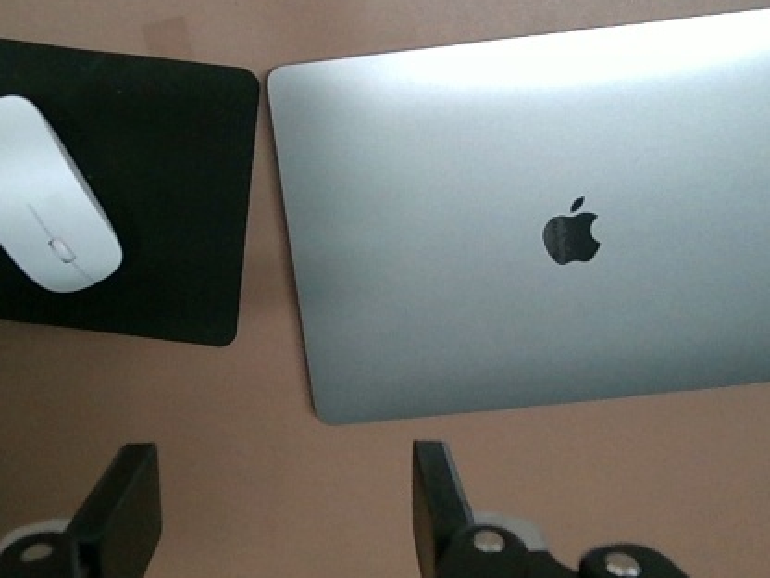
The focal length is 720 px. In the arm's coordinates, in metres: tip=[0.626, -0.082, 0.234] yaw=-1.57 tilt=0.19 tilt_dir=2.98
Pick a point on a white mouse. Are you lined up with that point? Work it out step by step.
White mouse: at (36, 193)
Going straight down, the gripper lands at: (325, 203)
Offset right in the picture ~ -0.151 m
Offset up in the picture ~ 0.012 m
Picture right, in the arm's axes = (cos(yaw), sin(yaw)) = (cos(-1.57), sin(-1.57)) = (0.001, -1.000)
Picture up, in the arm's axes = (-sin(yaw), cos(yaw)) = (1.000, 0.001)
Move = offset right * picture right + offset up * picture up = -0.151 * (0.001, -1.000) + 0.012 * (1.000, 0.001) = (0.012, 0.151) m
Target = tip + move = (0.626, -0.082) + (0.012, 0.151) = (0.638, 0.069) m
Length of the move = sqrt(0.012**2 + 0.151**2) = 0.151 m
Lined up (within 0.02 m)? 0.151 >= 0.02, so no
